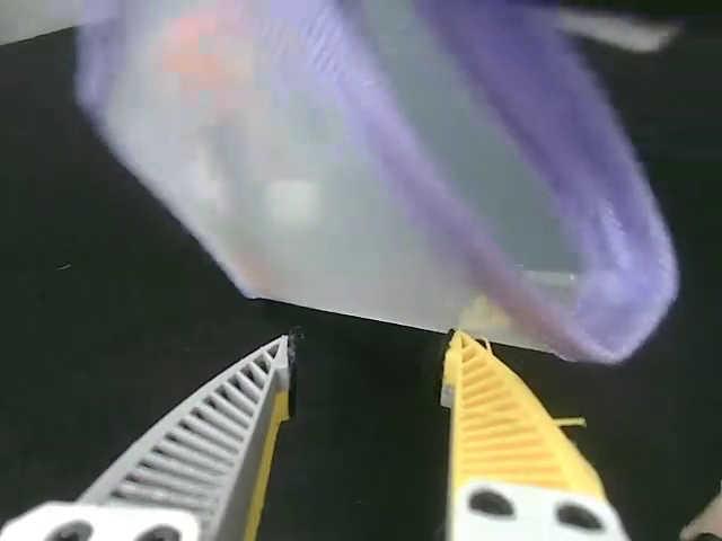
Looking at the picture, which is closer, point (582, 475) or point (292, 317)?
point (582, 475)

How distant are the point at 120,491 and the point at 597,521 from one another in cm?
7.1

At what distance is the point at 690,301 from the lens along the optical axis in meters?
0.28

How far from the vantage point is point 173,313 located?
282 mm

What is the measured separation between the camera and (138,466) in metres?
0.09

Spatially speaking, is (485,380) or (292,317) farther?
(292,317)

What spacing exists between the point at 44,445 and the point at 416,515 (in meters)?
0.17

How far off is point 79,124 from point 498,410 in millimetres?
376

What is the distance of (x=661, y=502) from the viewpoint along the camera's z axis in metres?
0.22

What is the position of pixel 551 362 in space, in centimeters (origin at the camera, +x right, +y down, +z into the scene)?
(9.7, 4.7, 24.6)

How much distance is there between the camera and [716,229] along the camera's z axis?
0.31 m

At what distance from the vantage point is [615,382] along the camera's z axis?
252 millimetres

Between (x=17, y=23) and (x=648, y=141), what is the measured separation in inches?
19.97

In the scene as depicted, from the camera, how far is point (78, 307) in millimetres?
286

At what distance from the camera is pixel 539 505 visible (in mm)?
75

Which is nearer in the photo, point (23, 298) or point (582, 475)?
point (582, 475)

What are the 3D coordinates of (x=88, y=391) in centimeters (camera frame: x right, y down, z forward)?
(-12.8, 6.3, 25.4)

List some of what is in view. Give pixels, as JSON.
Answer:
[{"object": "pouch", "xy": [373, 192]}]
